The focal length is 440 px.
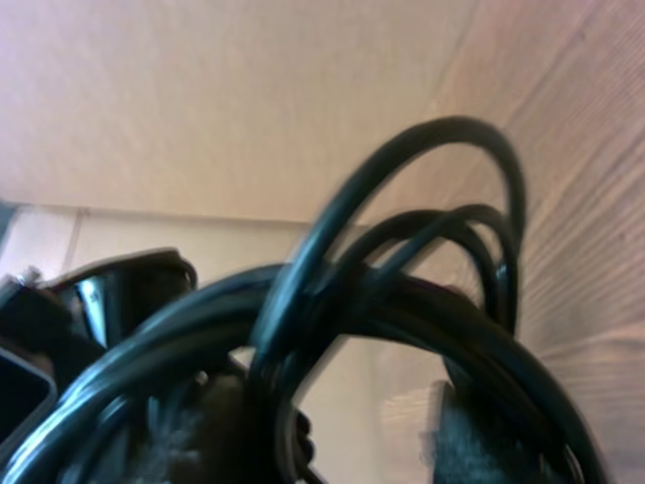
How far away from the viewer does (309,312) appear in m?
0.088

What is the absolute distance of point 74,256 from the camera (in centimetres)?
88.7

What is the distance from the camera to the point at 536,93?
0.359m

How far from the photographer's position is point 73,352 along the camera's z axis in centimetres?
16.1

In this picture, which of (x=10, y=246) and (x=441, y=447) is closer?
(x=441, y=447)

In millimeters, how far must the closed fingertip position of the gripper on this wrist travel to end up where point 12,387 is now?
115

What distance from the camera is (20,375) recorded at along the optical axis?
0.144 m

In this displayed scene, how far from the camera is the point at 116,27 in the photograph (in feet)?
1.628

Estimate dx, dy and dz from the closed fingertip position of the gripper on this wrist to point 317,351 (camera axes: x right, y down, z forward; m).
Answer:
(-0.006, -0.012, -0.006)

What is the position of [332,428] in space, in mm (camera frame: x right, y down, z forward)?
(22, 377, 884)

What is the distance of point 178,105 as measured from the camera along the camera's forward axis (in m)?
0.609

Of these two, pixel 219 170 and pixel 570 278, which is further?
pixel 219 170

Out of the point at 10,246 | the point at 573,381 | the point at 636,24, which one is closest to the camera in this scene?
the point at 636,24

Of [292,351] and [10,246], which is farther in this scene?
[10,246]

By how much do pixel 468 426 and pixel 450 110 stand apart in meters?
0.527

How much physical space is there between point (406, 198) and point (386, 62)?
23.7 cm

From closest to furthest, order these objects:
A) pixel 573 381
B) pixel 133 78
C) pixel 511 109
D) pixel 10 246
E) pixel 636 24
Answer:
pixel 636 24
pixel 573 381
pixel 511 109
pixel 133 78
pixel 10 246

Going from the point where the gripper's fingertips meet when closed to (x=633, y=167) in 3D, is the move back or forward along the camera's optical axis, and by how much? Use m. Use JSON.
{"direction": "forward", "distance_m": 0.163}

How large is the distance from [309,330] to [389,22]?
493 mm

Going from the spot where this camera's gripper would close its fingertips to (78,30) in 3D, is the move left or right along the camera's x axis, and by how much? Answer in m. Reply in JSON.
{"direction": "left", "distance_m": 0.278}

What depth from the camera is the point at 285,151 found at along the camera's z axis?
2.319 ft

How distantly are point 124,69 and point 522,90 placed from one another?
18.25 inches

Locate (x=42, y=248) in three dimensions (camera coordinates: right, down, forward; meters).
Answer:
(-0.551, 0.012, 0.886)

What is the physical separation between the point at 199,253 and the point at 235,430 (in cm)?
87.5

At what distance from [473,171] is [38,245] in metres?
0.840

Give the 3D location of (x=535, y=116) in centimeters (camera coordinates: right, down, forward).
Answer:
(18.2, -10.7, 36.1)

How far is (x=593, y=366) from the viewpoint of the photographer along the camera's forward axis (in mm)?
290
